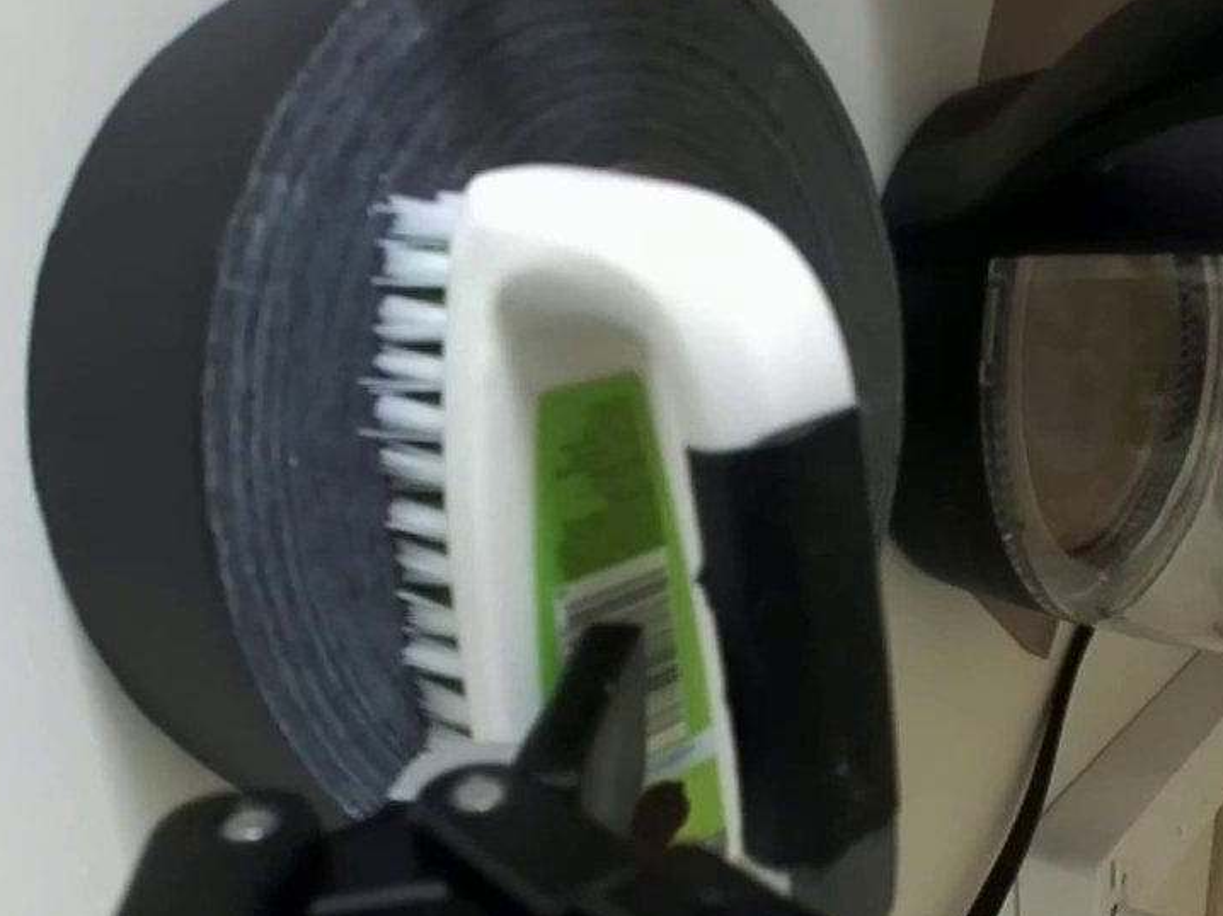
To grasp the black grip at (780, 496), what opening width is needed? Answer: Maybe 1.9 centimeters.
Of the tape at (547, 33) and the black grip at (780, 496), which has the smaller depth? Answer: It's the black grip.
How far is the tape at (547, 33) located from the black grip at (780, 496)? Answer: roughly 8.3 centimeters
